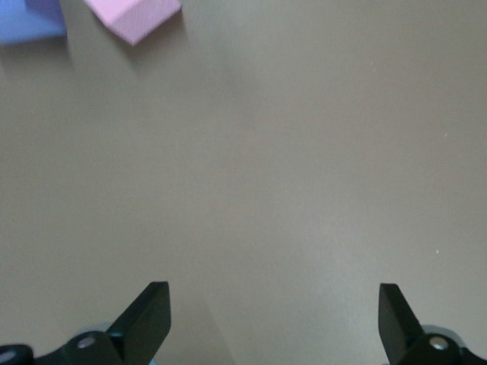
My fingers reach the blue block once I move 8.1 inches left, 6.9 inches up and 5.5 inches forward.
